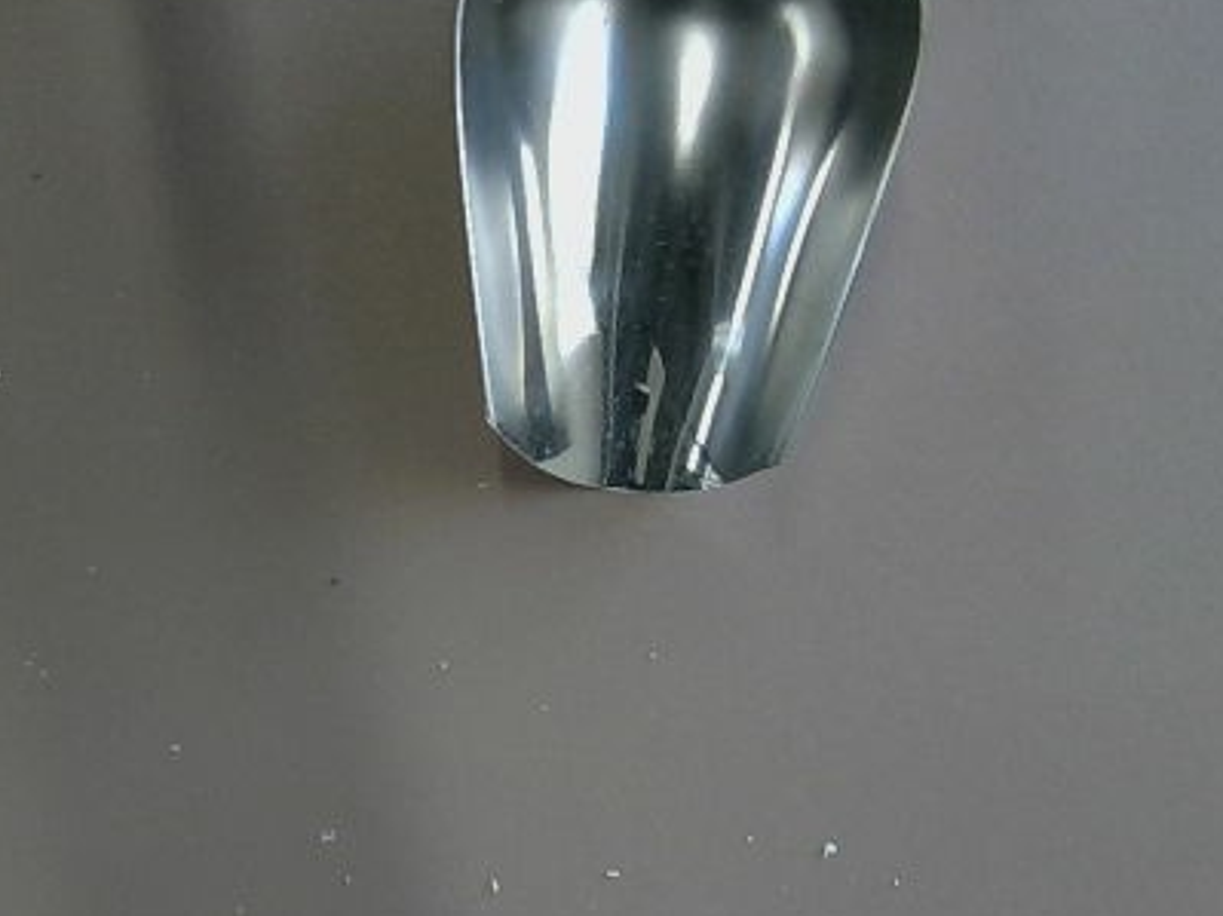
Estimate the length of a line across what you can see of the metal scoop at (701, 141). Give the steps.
Physical size ≈ 9.3 cm
Edges: (457, 129), (892, 152)
Apparent size = √((892 - 457)² + (152 - 129)²) = 436 px
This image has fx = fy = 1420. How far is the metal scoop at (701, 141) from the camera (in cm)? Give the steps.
Depth = focal length · physical size / apparent size = 1420 · 9.3 / 436 = 30.3 cm
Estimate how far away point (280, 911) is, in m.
0.350
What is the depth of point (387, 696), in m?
0.345
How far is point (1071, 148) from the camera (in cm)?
32.8
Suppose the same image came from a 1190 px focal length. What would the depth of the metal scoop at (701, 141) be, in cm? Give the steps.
Depth = focal length · physical size / apparent size = 1190 · 9.3 / 436 = 25.4 cm
